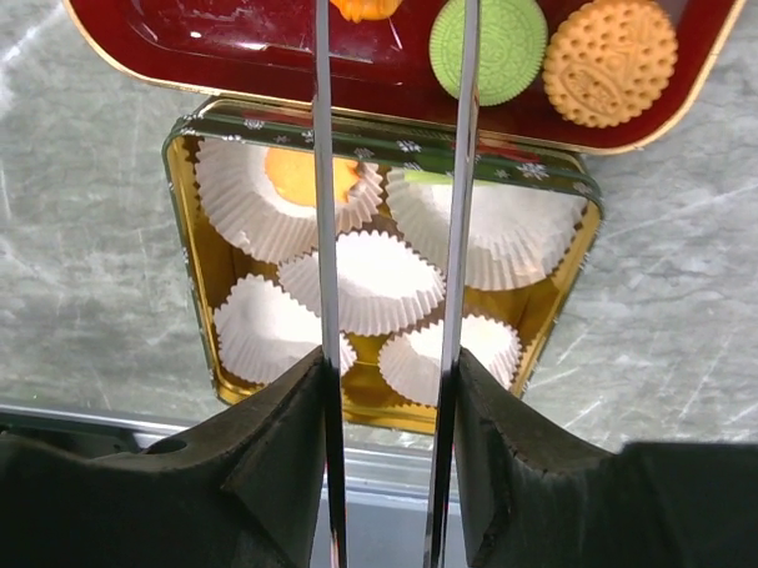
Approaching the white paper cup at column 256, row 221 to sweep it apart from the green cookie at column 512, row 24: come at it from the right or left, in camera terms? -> Right
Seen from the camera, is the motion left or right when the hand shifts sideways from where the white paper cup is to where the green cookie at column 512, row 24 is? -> Right
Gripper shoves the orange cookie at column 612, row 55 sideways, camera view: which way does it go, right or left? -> Right
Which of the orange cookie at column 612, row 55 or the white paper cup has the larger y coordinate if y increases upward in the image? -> The orange cookie
